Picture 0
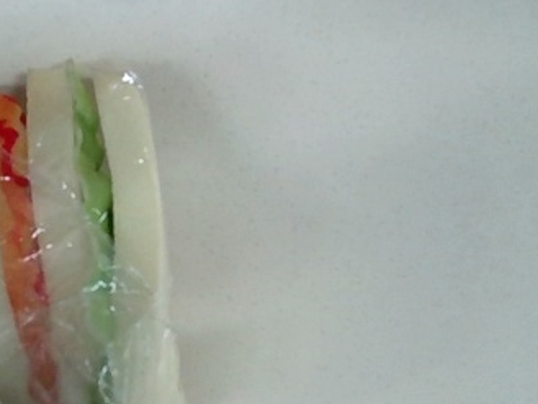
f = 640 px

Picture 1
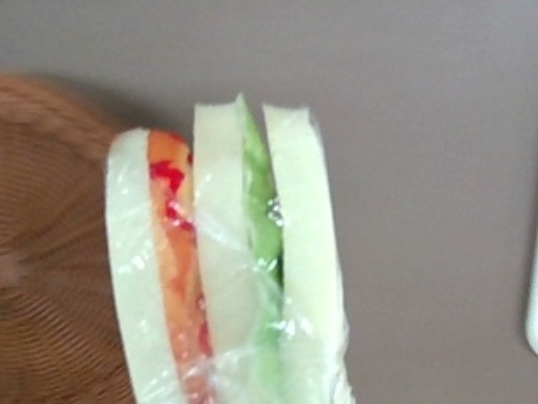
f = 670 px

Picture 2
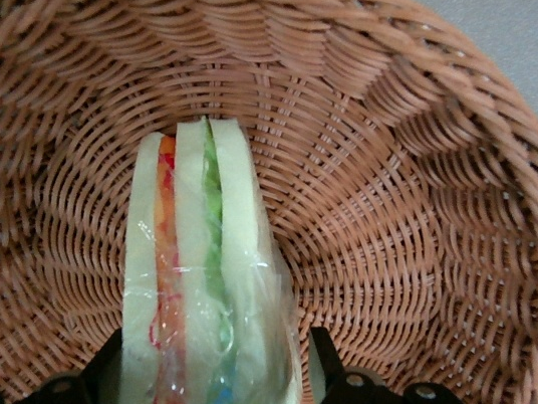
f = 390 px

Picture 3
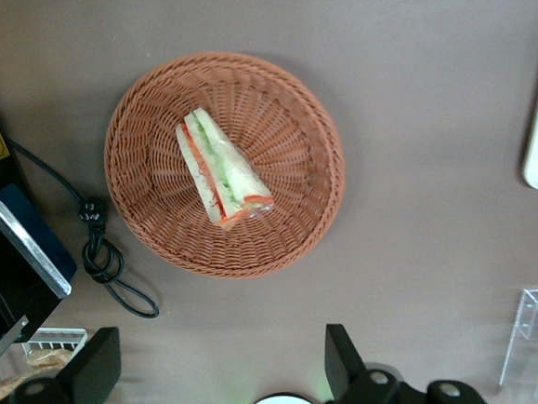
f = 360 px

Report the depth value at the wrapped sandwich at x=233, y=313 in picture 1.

5.3 inches

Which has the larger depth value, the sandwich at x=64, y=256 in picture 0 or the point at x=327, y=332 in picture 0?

the point at x=327, y=332 in picture 0

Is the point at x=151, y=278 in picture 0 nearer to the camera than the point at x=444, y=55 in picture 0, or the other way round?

the point at x=151, y=278 in picture 0

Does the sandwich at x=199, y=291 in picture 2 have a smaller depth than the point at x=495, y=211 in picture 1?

yes

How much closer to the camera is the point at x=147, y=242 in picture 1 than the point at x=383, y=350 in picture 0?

3.5 inches

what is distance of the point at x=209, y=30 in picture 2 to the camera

5.7 inches

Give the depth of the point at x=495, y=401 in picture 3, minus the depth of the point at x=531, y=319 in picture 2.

20.3 inches

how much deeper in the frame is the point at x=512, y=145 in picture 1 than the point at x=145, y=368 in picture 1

13.1 inches

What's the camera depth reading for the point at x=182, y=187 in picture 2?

5.8 inches

